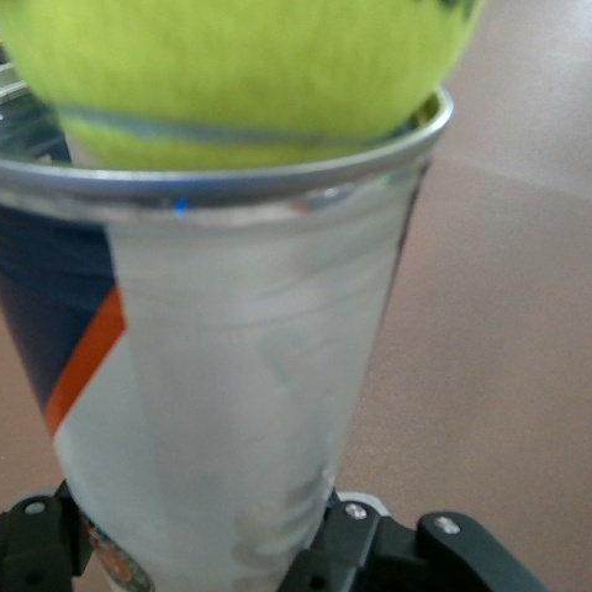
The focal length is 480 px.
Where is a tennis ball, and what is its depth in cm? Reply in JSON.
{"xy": [156, 83], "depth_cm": 7.0}
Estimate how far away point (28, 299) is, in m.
0.076
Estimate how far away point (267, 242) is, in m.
0.068
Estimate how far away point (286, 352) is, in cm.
7.8
